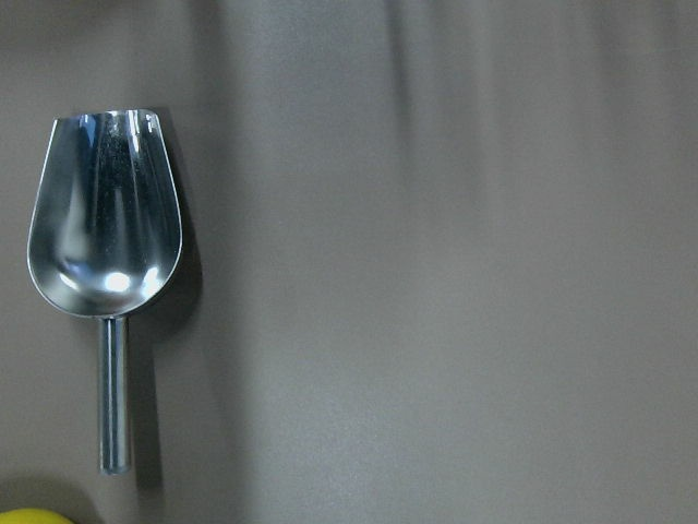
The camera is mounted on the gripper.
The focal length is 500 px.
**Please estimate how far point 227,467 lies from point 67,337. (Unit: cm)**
Approx. 14.7 centimeters

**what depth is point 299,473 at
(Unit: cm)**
Approx. 36.4 centimeters

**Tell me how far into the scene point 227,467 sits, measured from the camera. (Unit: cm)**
Approx. 36.3 centimeters

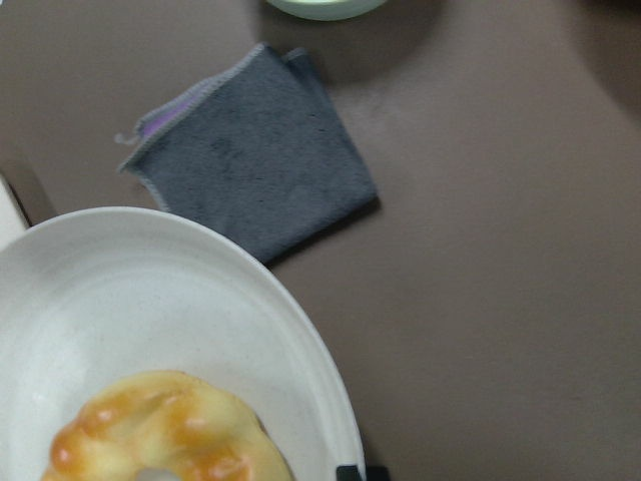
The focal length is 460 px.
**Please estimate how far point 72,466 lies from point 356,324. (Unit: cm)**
Approx. 16.7 centimeters

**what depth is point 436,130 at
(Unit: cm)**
Approx. 29.6 centimeters

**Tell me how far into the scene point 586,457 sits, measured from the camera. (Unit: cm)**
Approx. 26.8 centimeters

